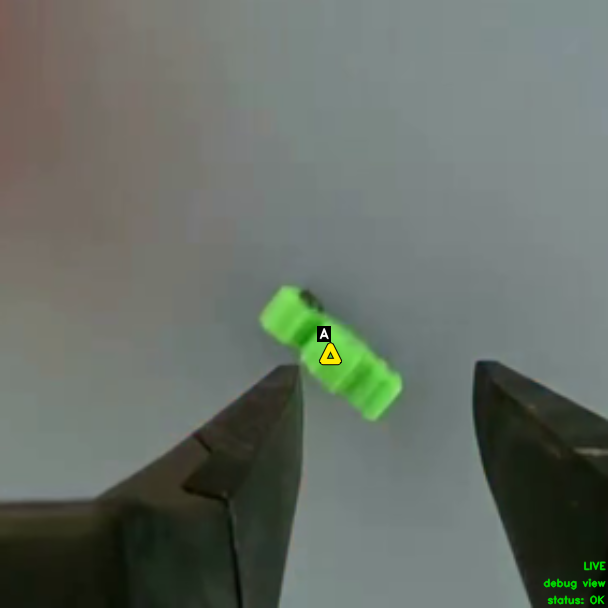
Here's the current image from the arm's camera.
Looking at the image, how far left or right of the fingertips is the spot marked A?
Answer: Left 1.1 centimetres.
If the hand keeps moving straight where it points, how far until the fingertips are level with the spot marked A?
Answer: Roughly 1.1 centimetres.
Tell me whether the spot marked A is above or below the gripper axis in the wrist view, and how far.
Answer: Up 0.4 centimetres.
